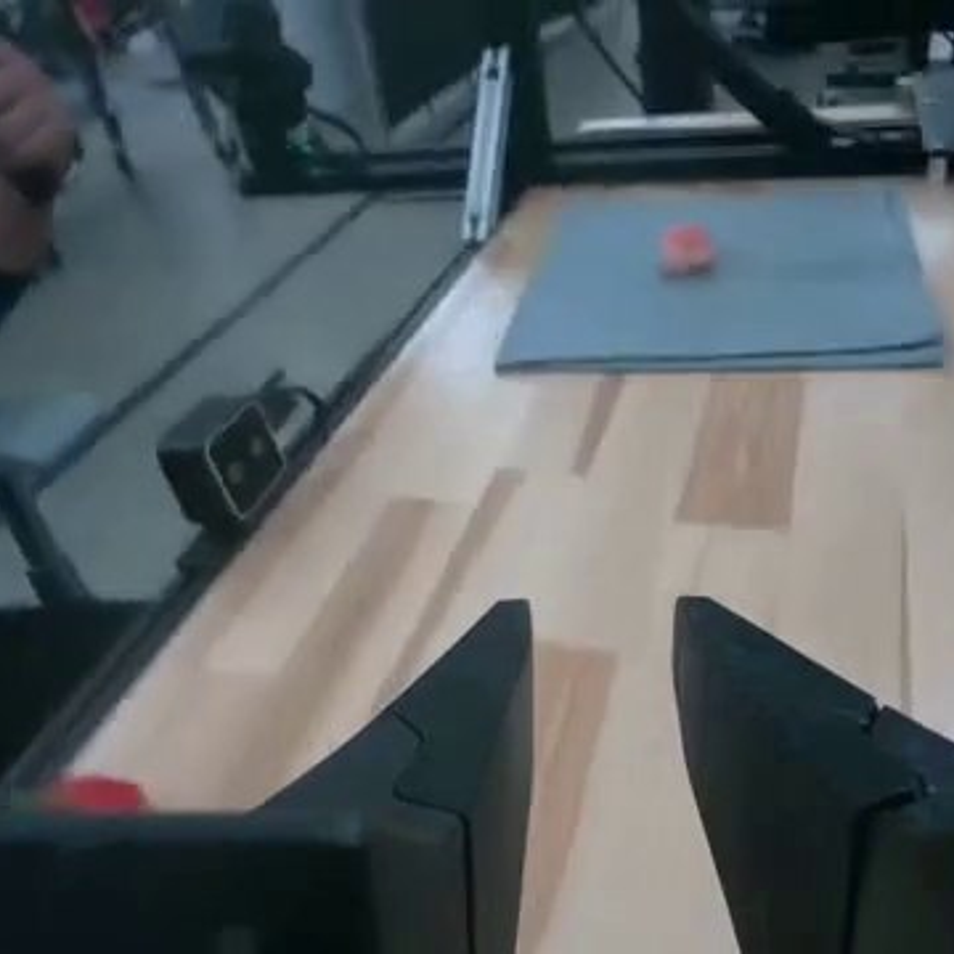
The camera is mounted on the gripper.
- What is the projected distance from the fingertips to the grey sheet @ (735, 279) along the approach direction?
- approximately 430 mm
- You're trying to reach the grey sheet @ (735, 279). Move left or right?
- right
